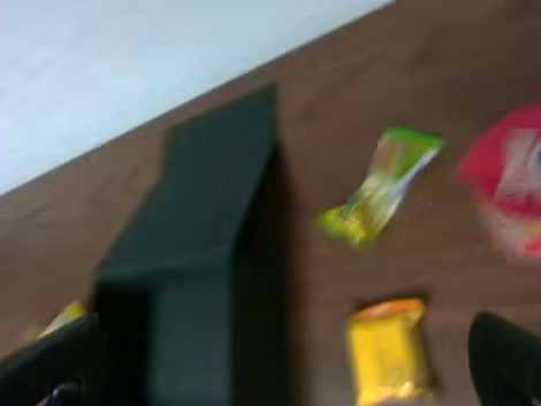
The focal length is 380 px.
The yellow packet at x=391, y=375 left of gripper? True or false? False.
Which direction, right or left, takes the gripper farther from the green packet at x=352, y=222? Left.
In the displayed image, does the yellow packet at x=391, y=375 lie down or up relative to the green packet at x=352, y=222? Down.
